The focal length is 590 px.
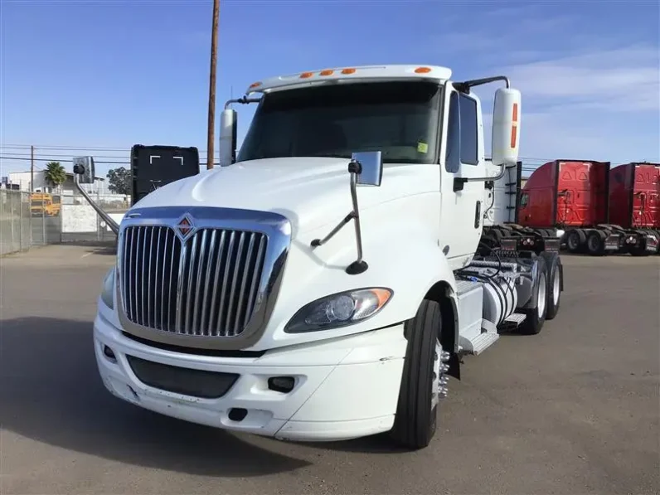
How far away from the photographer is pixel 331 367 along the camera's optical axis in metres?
3.15

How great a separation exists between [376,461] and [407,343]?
91 cm

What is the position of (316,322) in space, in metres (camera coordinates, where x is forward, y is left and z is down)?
(3.22, 0.08, 0.41)

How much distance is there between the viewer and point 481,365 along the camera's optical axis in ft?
20.7

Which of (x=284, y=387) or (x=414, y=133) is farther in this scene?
(x=414, y=133)

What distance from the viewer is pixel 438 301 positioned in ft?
13.6

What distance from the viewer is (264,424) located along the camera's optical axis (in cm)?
325

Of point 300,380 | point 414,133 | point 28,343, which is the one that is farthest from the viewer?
point 28,343

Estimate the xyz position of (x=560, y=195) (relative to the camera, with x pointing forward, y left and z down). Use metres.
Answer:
(21.86, -8.58, -1.95)

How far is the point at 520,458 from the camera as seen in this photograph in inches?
156

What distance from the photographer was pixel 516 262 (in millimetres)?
8297

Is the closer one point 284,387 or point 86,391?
point 284,387

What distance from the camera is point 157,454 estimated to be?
12.8 ft

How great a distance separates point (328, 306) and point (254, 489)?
121cm

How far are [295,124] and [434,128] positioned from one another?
4.06 feet

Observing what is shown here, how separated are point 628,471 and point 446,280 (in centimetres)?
169

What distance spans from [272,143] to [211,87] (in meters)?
15.3

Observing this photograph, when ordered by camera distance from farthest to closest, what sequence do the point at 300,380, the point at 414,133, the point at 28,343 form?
1. the point at 28,343
2. the point at 414,133
3. the point at 300,380

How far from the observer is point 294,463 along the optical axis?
3.81 meters

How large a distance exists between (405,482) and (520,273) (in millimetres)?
4801

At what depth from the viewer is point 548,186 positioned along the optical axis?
72.2ft

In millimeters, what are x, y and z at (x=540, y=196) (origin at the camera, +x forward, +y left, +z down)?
(22469, -8054, -1938)

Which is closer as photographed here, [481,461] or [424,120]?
[481,461]
